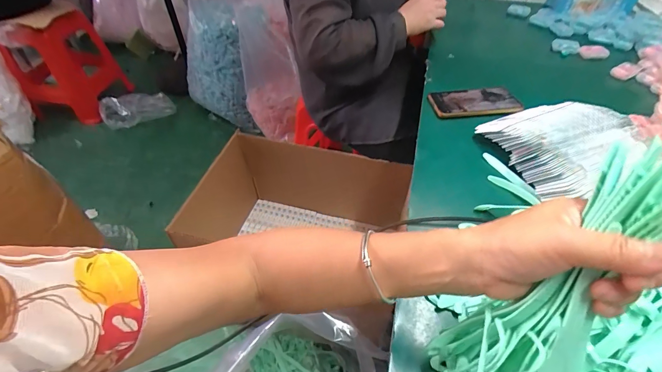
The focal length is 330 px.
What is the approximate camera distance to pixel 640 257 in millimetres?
183

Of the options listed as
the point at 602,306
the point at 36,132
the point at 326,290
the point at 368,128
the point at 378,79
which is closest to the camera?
the point at 602,306

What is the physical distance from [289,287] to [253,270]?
0.035 metres

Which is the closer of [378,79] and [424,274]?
[424,274]

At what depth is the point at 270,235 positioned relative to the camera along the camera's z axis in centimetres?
31.3

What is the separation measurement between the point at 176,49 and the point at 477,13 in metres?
2.231

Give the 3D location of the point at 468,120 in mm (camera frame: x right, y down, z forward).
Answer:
(248, -119, 588)

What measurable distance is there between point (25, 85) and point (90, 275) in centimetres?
228.4

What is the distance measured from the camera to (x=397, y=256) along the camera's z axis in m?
0.255

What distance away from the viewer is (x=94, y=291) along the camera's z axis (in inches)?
7.58

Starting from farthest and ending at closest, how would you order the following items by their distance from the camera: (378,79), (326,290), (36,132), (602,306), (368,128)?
(36,132), (368,128), (378,79), (326,290), (602,306)

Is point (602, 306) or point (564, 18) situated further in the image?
point (564, 18)

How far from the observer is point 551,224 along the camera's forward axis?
0.696ft

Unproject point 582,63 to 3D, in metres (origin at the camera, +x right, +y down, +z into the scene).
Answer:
(0.562, -0.274, 0.728)

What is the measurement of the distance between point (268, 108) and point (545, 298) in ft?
4.736

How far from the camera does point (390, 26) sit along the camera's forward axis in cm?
68.9

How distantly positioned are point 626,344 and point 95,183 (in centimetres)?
207.9

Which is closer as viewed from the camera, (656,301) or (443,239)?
(443,239)

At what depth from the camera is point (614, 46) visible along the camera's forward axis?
2.503 ft

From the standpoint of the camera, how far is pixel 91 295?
0.190 meters

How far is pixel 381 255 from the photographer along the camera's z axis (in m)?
0.258

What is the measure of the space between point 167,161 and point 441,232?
147.5 cm

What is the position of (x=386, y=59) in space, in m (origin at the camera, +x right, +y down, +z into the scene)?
(0.124, -0.285, 0.731)
